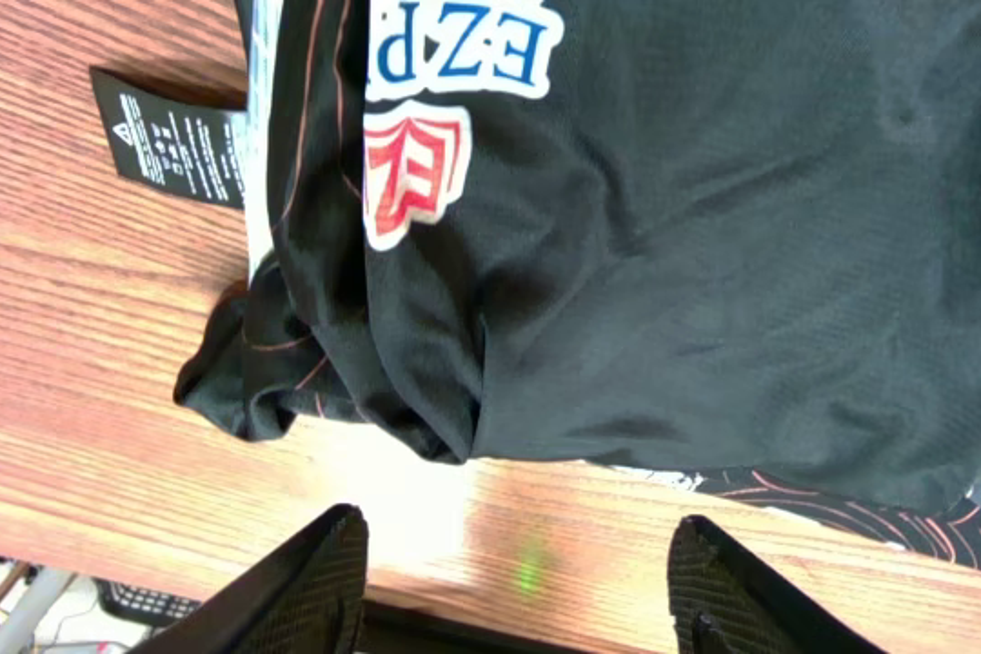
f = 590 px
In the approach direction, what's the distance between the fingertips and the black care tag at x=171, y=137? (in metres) Still 0.082 metres.
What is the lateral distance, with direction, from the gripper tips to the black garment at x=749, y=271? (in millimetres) Something like 58 millimetres right.
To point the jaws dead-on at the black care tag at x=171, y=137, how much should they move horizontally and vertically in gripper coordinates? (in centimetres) It's 8.8 centimetres left and 5.1 centimetres up.
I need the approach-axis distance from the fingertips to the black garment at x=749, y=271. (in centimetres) That'd be 6.9 centimetres.
